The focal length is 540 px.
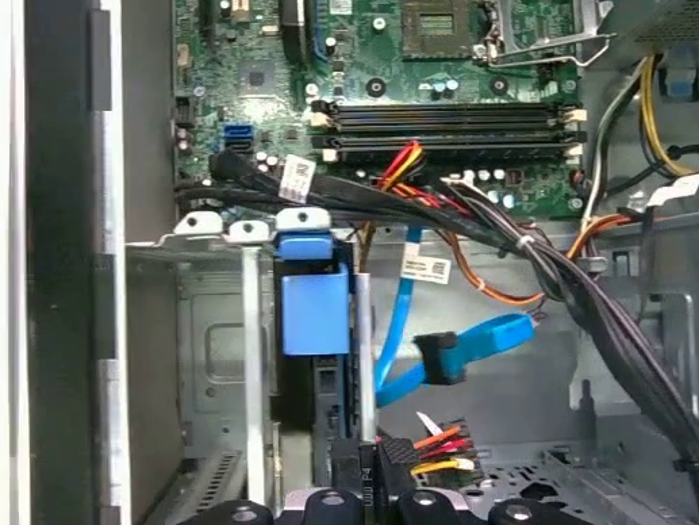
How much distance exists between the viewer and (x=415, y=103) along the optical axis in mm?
329

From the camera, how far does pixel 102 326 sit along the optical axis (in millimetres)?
162

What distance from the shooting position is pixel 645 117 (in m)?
0.32

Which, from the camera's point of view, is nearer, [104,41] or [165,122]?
[104,41]

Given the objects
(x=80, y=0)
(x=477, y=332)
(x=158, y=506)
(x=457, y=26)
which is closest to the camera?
(x=80, y=0)

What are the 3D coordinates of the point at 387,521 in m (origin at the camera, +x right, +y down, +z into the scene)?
(0.008, 0.057, 0.117)

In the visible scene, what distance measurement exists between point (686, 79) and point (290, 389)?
334mm

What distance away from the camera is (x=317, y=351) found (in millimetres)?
178

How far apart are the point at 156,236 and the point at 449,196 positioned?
0.490 feet

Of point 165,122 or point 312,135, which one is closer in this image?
point 165,122

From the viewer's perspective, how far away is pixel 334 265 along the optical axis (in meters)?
0.18

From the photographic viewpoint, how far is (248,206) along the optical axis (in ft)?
0.87

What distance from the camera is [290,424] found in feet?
0.60

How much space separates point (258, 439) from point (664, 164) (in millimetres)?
273

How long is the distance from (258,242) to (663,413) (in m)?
0.17

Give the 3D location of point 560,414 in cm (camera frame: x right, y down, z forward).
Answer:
(13.4, 9.7, 34.5)

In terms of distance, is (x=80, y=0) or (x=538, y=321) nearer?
(x=80, y=0)

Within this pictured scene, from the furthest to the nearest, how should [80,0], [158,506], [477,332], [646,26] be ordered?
[646,26]
[158,506]
[477,332]
[80,0]

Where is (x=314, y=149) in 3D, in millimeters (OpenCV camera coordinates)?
(-21, -68, 323)

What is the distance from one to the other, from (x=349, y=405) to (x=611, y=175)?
0.824 ft

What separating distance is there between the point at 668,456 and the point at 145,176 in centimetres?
28.7

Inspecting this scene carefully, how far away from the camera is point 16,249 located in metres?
0.33

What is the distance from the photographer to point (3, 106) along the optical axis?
1.088 feet
